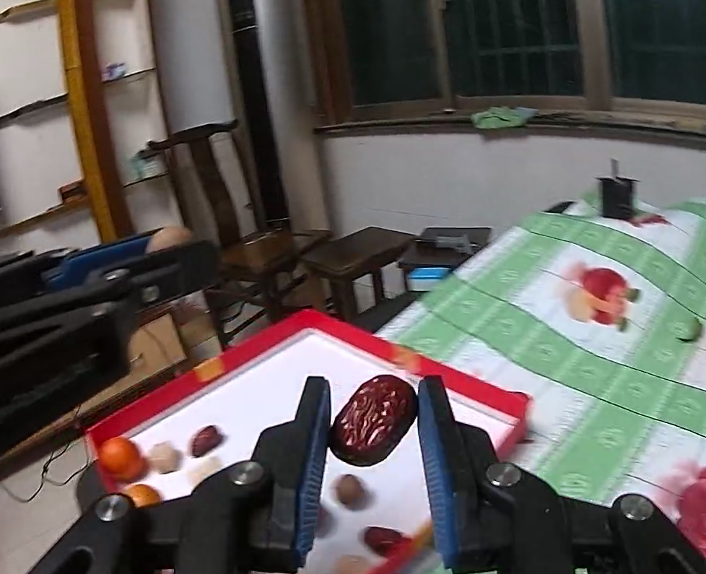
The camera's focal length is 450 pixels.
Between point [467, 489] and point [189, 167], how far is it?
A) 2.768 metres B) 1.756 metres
B) 1.756 metres
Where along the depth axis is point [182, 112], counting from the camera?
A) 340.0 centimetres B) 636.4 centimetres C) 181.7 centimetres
C) 181.7 centimetres
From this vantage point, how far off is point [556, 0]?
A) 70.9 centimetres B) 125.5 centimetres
B) 125.5 centimetres
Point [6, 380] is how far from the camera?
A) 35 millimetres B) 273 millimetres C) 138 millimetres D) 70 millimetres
D) 70 millimetres
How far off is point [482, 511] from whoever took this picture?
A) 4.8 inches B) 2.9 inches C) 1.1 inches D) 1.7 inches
B) 2.9 inches
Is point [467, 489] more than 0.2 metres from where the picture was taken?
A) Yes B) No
B) No
